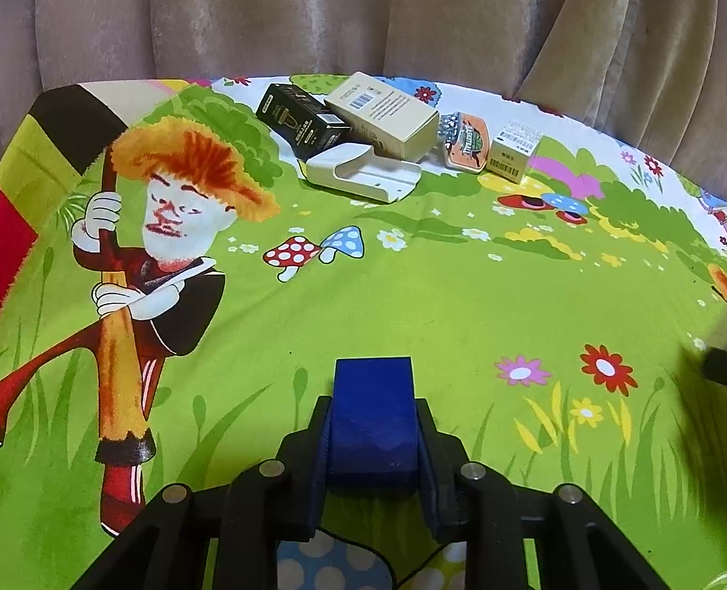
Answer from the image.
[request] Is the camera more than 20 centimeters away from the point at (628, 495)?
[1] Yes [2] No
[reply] 2
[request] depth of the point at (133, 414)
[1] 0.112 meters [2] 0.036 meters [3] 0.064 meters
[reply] 1
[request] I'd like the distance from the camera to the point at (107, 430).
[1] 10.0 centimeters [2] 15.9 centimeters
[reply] 1
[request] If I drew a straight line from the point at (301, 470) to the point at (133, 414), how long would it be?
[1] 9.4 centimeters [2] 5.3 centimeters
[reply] 1
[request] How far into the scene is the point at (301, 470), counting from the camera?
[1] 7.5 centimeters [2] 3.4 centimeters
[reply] 1
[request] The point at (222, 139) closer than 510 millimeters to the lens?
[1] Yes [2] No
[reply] 1
